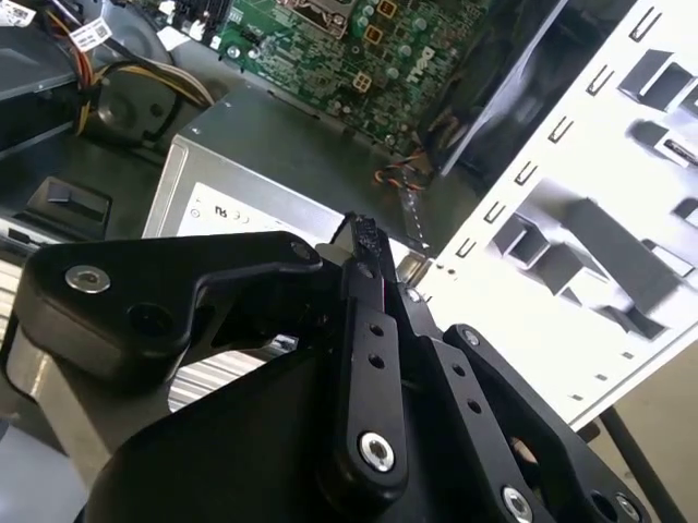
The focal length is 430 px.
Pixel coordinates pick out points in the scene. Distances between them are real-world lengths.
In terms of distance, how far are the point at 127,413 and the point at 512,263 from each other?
0.397m

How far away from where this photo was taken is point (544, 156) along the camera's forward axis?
0.187 m

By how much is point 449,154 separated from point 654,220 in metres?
0.288

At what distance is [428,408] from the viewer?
8.7 centimetres

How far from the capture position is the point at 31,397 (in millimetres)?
73

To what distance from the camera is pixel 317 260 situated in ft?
0.377

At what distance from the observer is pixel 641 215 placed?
1.251 ft

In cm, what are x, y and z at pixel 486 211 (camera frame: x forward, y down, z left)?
(20.1, -2.3, -6.5)

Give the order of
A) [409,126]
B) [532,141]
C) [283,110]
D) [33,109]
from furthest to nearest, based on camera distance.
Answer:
[409,126], [283,110], [33,109], [532,141]

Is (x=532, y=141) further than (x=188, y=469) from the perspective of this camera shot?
Yes

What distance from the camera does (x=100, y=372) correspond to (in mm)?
65

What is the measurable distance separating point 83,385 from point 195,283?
2.5 cm

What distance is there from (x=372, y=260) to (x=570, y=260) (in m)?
0.316

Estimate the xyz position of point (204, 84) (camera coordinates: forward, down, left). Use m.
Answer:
(0.330, -0.136, 0.110)

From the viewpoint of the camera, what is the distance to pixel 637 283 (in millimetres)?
290

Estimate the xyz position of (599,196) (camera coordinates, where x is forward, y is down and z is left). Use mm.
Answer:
(374, -56, -220)

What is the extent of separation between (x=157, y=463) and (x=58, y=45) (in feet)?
1.135

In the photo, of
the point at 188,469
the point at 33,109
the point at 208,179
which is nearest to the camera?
the point at 188,469

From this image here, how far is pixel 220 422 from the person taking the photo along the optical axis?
64 millimetres

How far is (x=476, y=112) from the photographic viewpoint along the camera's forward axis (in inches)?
7.95

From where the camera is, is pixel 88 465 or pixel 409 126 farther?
pixel 409 126

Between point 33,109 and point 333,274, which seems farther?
point 33,109

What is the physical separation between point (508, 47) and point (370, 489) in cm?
21.1
